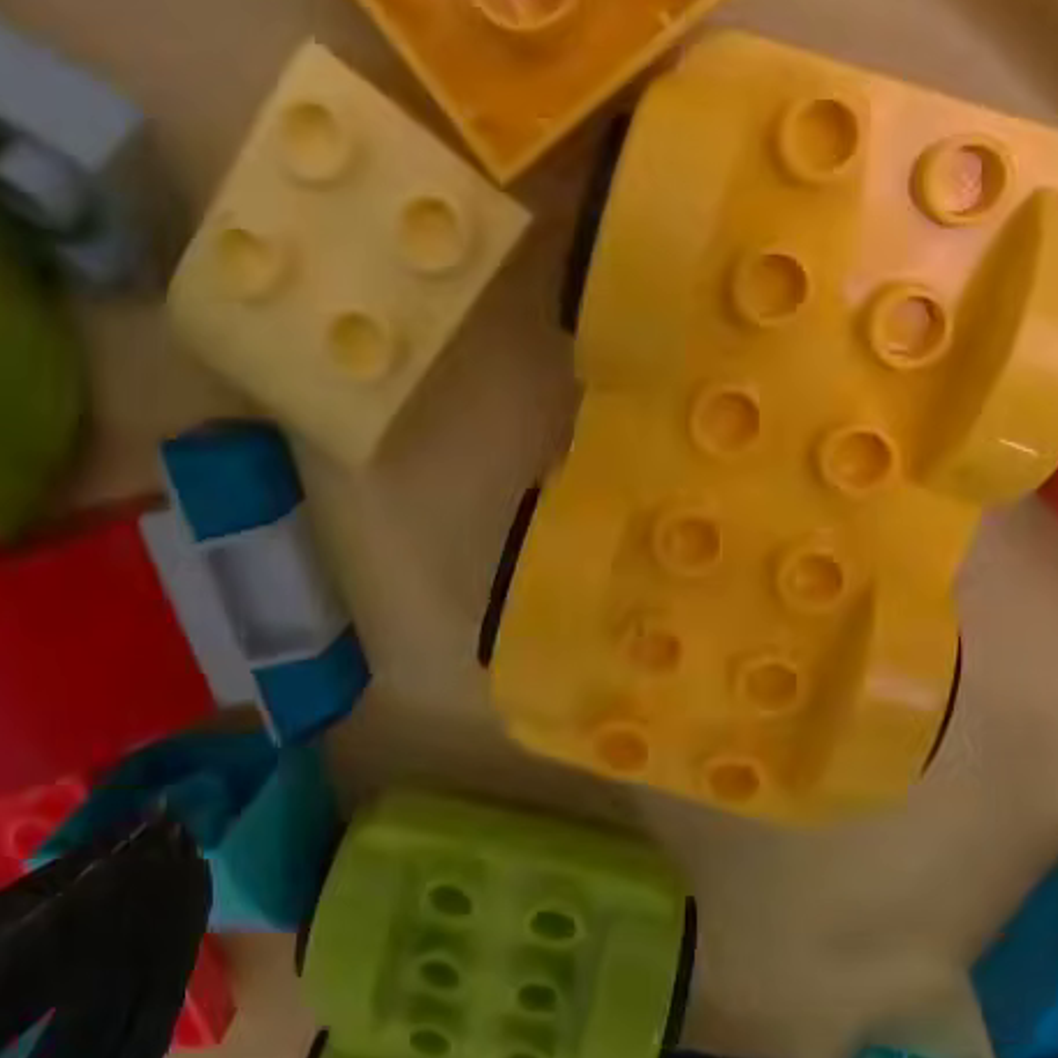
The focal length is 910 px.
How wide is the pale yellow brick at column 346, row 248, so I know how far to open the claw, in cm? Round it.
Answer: Probably around 3 cm.
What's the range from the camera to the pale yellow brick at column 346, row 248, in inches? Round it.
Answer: The pale yellow brick at column 346, row 248 sits about 4 in away.
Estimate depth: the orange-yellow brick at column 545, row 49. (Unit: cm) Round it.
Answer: I'd estimate 10 cm.
